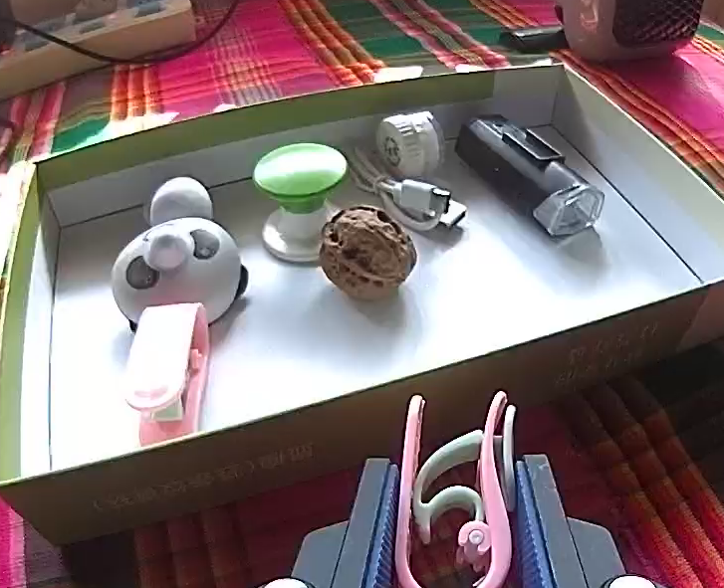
Compare point (457, 181) with point (245, 340): which one is closer to the camera?
A) point (457, 181)
B) point (245, 340)
Answer:
B)
Compare point (113, 74) with point (546, 240): which one is closer to the camera?
A) point (546, 240)
B) point (113, 74)
Answer:
A)
Compare point (277, 566) with point (79, 414): which one is closer to the camera?
A) point (277, 566)
B) point (79, 414)
Answer:
A)
Give me the depth of point (389, 174).
A) 17 cm
B) 25 cm
Answer:
B)
